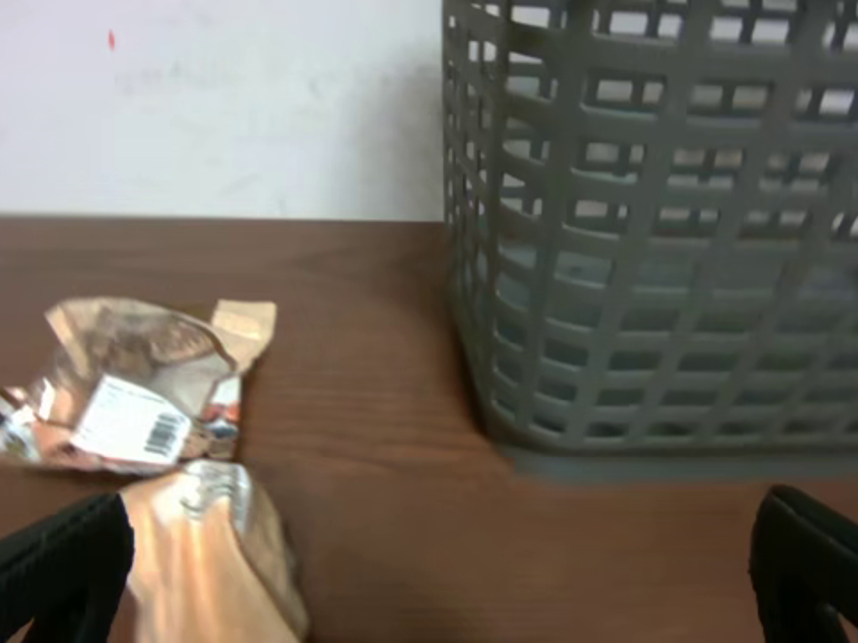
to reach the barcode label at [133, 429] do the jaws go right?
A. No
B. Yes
A
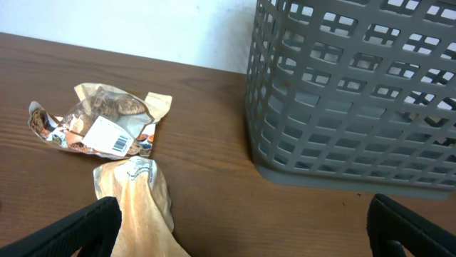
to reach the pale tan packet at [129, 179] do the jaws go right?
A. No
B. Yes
A
